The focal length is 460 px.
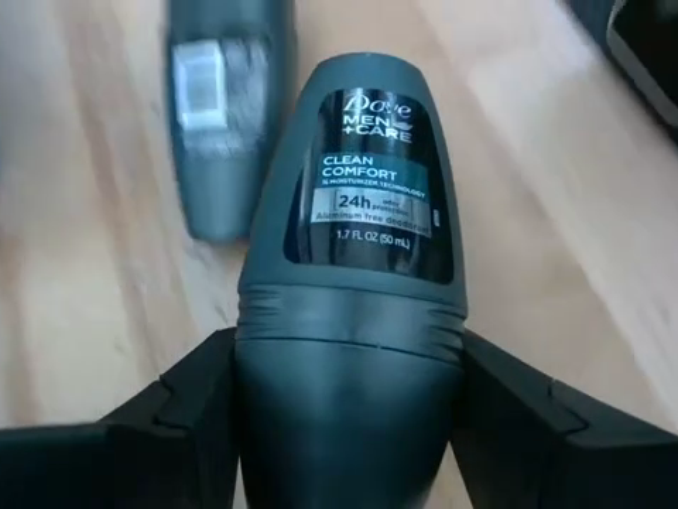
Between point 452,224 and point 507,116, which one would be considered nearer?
point 452,224

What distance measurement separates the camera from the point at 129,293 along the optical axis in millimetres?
152

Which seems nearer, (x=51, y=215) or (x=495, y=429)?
(x=495, y=429)

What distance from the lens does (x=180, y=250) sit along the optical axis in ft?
0.507

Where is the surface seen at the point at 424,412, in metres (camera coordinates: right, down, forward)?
(0.015, 0.028, 0.084)

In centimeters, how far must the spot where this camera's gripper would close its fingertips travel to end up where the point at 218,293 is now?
5.7

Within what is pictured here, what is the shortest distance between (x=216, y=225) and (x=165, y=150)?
0.166ft

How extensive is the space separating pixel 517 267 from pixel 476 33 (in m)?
0.089

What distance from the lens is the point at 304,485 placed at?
8.0 centimetres

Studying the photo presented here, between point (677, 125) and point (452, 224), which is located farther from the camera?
point (677, 125)

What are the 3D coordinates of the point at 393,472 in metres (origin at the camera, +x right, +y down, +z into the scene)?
(0.009, 0.039, 0.081)

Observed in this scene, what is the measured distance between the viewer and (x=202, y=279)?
0.151 meters

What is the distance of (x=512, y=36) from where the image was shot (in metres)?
0.170

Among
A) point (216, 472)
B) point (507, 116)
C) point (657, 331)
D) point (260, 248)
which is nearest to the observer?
point (216, 472)

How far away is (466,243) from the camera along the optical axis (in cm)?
14.7

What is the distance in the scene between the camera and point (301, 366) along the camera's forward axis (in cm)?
8.2

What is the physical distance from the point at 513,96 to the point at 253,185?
0.094 meters

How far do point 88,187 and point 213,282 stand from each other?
0.066 meters

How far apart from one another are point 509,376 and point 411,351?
0.65 inches

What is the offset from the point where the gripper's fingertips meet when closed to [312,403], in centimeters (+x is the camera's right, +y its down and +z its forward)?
(-0.5, 0.6, -2.9)

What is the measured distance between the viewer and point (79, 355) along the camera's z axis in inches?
5.76

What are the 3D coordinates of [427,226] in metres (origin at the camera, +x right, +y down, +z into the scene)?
(0.018, -0.006, 0.095)

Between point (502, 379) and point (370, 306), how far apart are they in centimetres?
2.5

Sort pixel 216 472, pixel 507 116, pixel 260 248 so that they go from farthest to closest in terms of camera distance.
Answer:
pixel 507 116 → pixel 260 248 → pixel 216 472

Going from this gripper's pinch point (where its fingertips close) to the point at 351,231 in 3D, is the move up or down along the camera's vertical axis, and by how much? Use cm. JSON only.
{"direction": "up", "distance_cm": 2.5}

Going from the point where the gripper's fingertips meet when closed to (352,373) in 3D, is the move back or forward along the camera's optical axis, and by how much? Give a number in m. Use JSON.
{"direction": "back", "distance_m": 0.028}

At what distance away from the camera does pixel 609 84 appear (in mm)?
160
